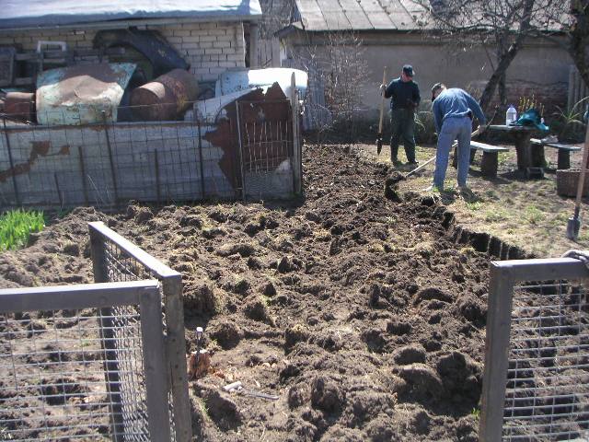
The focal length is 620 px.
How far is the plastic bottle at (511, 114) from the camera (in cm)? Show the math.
Edges: (512, 104), (510, 125)
Real span ≈ 37.6 cm
Apparent span = sqrt((512 - 510)^2 + (125 - 104)^2) = 21 px
Depth = focal length * real span / apparent span = 620 * 37.6 / 21 = 1110.1 cm
